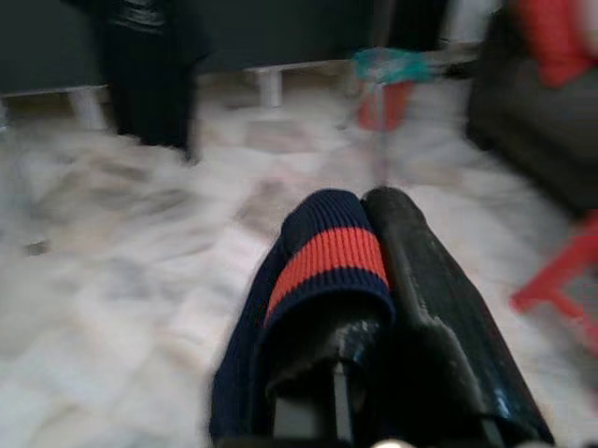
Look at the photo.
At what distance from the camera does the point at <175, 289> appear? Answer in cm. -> 92.9 cm
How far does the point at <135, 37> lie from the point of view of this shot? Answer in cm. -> 90.9 cm
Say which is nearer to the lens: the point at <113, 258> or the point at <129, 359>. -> the point at <129, 359>
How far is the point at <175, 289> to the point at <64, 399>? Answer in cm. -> 30.6 cm
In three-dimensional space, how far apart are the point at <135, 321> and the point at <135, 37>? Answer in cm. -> 67.4 cm
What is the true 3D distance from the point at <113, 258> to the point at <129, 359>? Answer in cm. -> 29.6 cm
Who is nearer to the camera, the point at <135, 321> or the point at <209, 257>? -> the point at <135, 321>
